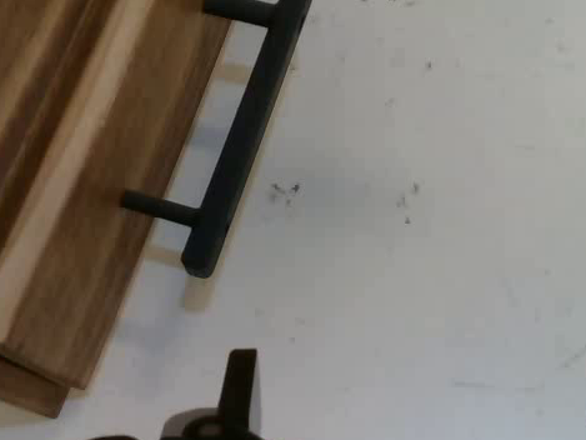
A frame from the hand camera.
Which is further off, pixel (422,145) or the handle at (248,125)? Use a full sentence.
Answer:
Between the handle at (248,125) and pixel (422,145), the one that lies farther from the camera is pixel (422,145).
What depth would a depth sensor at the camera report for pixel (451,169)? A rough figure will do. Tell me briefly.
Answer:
The distance from the camera to pixel (451,169) is 45 cm.
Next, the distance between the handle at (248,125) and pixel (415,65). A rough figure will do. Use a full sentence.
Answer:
Measured in 3D, the distance from the handle at (248,125) to pixel (415,65) is 14 cm.
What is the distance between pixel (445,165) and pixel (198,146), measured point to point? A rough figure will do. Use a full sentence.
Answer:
The actual distance between pixel (445,165) and pixel (198,146) is close to 15 cm.
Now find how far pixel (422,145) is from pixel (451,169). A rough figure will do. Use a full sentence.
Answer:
Measured in 3D, the distance from pixel (451,169) to pixel (422,145) is 2 cm.
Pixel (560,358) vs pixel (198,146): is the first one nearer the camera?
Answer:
yes
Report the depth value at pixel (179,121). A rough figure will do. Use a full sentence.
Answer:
The estimated depth of pixel (179,121) from the camera is 43 cm.
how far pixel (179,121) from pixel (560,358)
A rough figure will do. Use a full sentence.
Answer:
Measured in 3D, the distance from pixel (179,121) to pixel (560,358) is 24 cm.
